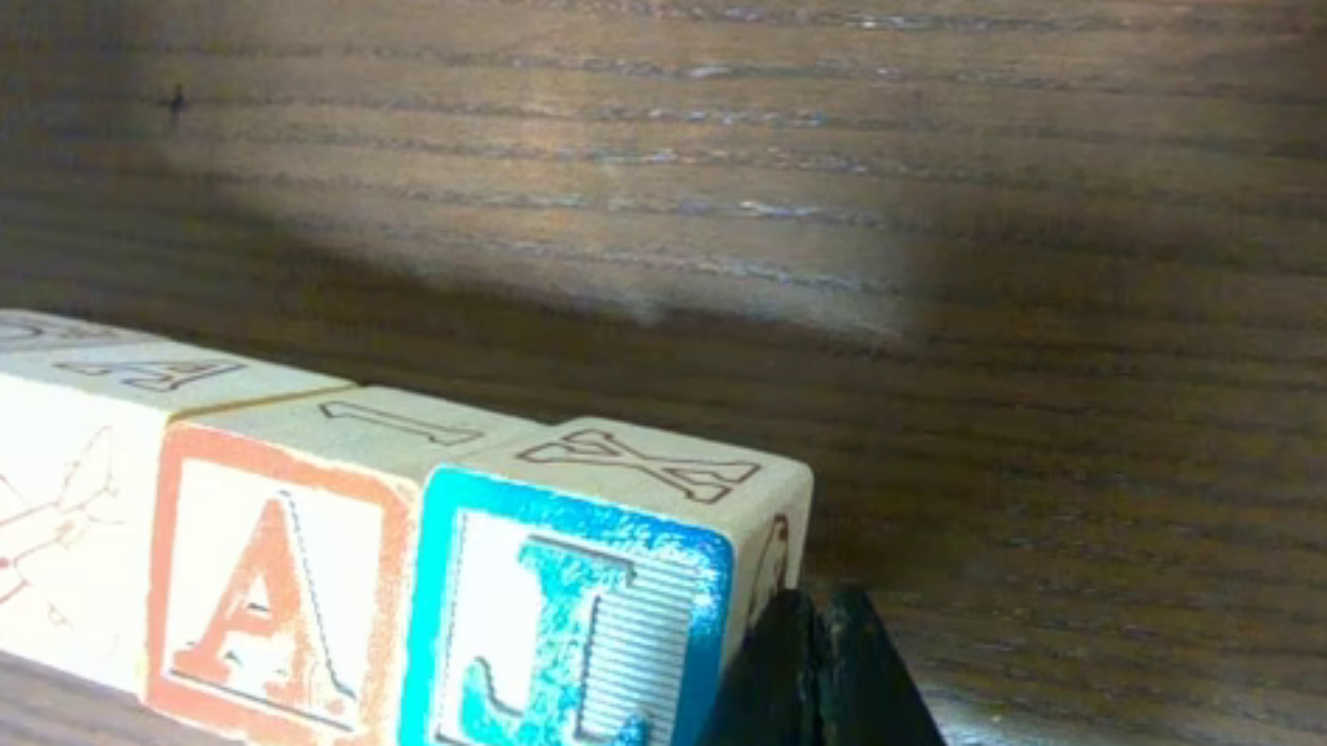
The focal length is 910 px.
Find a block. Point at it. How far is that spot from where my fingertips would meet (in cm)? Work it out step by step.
Where the fingertips would meet: pixel (795, 664), depth ≈ 9.5 cm
Block: pixel (615, 531), depth ≈ 7.8 cm
Ahead = object depth − fingertip depth = 7.8 − 9.5 = -1.7 cm
Right of the fingertips ≈ -1.5 cm
Down from the fingertips ≈ -1.8 cm
Straight-line distance = √(ahead² + right² + down²) = √((-1.7)² + (-1.5)² + (-1.8)²) = 2.9 cm
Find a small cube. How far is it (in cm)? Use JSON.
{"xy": [54, 419], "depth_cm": 9.1}
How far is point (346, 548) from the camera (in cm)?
8.3
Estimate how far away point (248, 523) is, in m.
0.09
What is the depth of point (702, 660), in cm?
7.6
